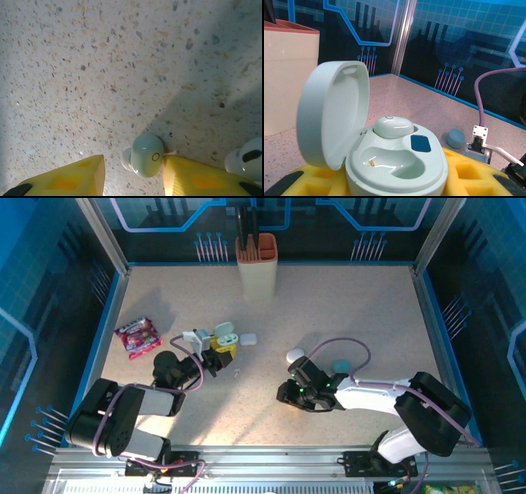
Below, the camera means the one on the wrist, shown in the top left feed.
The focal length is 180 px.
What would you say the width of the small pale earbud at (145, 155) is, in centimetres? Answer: Approx. 1.7 centimetres
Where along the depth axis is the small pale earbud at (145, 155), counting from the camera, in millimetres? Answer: Approx. 86 millimetres
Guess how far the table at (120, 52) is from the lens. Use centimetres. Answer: Approx. 9.2 centimetres
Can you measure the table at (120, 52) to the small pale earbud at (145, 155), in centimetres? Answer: Approx. 5.1 centimetres
